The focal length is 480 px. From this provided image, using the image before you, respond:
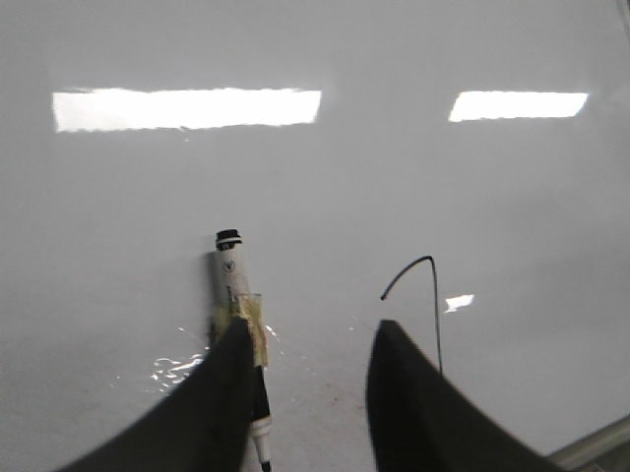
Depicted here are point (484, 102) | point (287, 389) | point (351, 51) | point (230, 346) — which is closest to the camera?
point (230, 346)

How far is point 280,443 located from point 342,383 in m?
0.05

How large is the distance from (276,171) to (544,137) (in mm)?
262

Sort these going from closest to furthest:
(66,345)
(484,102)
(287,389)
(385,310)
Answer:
(66,345), (287,389), (385,310), (484,102)

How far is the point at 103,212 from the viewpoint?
10.74 inches

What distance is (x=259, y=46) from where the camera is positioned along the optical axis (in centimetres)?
33.8

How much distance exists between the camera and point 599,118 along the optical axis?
18.74 inches

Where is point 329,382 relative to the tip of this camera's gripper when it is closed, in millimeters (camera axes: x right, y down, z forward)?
(9, 73, 195)

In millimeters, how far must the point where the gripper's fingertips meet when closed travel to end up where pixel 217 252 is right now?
171

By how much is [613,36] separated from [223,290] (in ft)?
1.65

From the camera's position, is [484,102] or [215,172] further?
[484,102]

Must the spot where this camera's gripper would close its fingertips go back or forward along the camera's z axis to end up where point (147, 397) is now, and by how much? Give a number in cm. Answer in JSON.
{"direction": "forward", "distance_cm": 14.6}

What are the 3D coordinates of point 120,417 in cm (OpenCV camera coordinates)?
(-10.2, 10.5, 25.5)

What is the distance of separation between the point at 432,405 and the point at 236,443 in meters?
0.03

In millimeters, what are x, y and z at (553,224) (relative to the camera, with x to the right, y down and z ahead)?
(205, 7, 421)

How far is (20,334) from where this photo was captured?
0.800 ft

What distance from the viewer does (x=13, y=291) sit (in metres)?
0.25

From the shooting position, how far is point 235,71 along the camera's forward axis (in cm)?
32.7

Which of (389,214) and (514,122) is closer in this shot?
(389,214)

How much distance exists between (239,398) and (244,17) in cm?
30.7

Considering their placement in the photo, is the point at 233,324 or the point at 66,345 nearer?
the point at 233,324

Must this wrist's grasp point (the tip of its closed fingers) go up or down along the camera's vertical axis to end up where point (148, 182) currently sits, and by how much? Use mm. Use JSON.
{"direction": "up", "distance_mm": 53}

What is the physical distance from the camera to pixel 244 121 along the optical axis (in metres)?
0.32

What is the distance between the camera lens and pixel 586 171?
1.479ft

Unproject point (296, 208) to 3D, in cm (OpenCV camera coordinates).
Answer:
(-1.3, -0.5, 32.6)

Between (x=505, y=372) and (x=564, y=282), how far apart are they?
0.10m

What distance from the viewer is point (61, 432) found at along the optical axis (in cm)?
24.3
